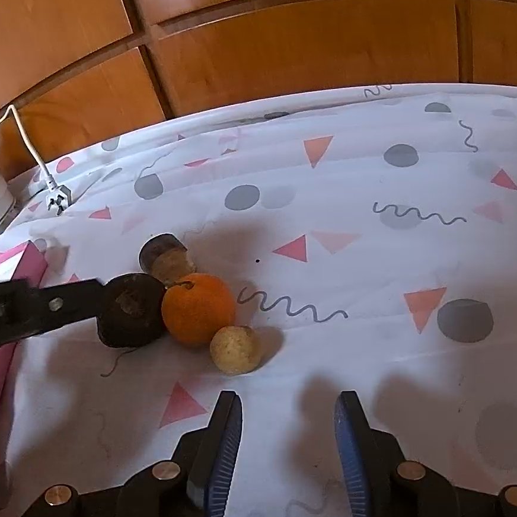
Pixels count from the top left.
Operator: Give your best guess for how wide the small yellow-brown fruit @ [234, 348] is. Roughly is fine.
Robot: 1 inch
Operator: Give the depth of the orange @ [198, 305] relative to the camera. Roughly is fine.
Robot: 7 inches
